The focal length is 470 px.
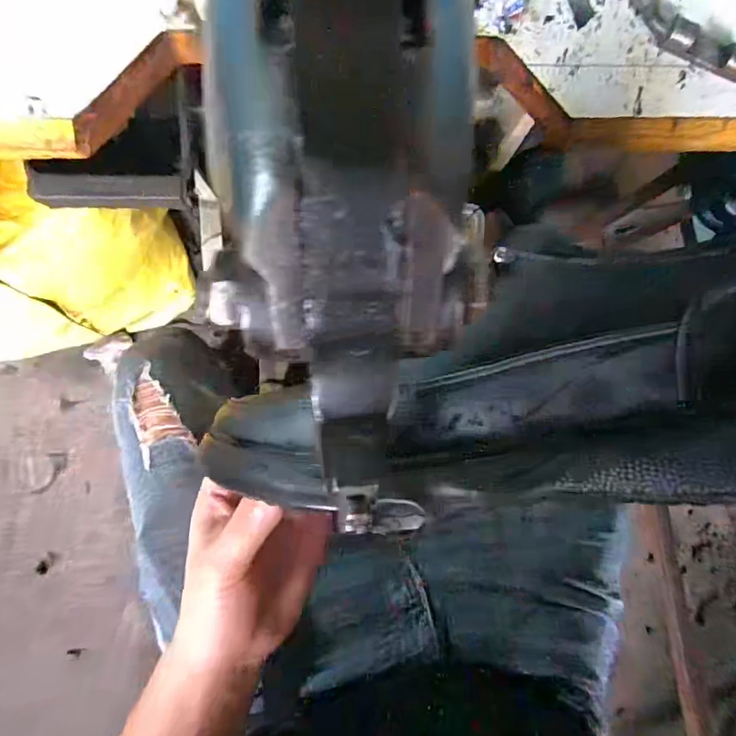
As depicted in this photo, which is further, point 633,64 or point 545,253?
point 633,64

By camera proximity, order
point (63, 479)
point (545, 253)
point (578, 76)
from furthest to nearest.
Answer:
1. point (63, 479)
2. point (578, 76)
3. point (545, 253)

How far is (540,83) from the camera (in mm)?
355

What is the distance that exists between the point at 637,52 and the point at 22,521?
131.8 centimetres

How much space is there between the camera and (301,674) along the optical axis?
0.37 metres

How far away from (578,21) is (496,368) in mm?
366

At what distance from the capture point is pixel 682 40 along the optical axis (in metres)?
0.34

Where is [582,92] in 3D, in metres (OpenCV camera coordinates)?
(0.175, -0.225, 0.353)

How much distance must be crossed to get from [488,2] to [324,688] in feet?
1.74

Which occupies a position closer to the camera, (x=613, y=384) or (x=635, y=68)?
(x=613, y=384)

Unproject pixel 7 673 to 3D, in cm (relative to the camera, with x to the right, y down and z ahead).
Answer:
(-76.2, 64.2, 111.5)

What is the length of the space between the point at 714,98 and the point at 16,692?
1.56 metres

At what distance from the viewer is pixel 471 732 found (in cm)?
36.6

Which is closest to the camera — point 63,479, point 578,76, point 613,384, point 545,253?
point 613,384

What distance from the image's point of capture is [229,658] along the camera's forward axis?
0.935 feet

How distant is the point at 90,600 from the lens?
1.14 meters

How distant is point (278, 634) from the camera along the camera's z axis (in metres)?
0.30

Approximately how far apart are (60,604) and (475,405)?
51.49 inches

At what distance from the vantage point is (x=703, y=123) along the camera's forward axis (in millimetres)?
364

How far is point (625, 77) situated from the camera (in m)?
0.35

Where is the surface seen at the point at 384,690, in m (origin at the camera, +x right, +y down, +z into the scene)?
(0.014, 0.244, 0.383)

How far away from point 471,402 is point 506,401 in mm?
13

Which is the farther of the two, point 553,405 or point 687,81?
point 687,81
